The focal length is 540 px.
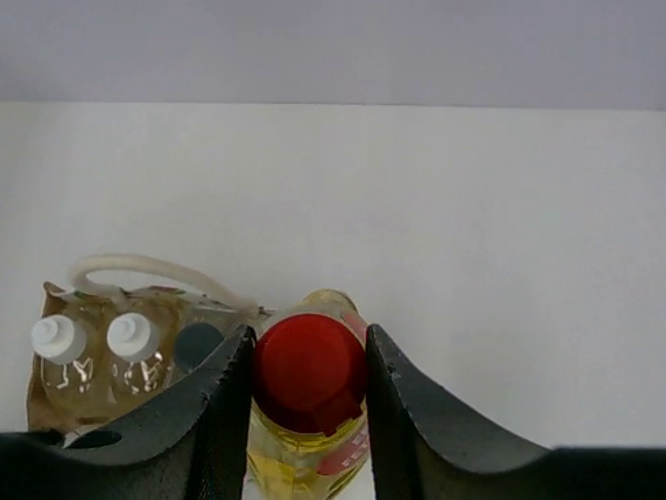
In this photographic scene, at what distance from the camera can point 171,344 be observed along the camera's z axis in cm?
37.7

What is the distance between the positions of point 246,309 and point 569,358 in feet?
1.082

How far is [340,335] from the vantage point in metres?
0.129

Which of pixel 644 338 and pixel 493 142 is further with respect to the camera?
pixel 493 142

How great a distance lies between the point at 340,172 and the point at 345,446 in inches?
20.08

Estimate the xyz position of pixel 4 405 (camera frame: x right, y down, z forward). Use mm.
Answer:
(-328, 155, 520)

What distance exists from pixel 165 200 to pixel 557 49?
1.528ft

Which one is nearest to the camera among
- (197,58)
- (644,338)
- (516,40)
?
(644,338)

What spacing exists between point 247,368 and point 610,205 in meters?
0.576

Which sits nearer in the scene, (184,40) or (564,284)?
(564,284)

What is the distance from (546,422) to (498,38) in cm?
39.0

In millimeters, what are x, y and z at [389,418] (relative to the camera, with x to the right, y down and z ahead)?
(10, 31, 98)

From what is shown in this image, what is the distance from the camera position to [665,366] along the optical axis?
0.511m

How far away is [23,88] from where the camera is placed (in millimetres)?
687

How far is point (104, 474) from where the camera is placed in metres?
0.044

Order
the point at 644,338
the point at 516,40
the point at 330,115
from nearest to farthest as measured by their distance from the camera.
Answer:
the point at 644,338
the point at 516,40
the point at 330,115

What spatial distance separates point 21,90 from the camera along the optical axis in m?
0.693

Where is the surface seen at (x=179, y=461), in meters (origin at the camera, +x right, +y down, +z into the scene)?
(-0.019, 0.026, 0.065)

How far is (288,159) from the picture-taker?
2.109ft

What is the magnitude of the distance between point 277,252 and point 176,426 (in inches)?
20.11

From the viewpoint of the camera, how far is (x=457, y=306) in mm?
549

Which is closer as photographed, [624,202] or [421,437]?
[421,437]

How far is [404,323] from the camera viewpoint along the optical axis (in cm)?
54.4
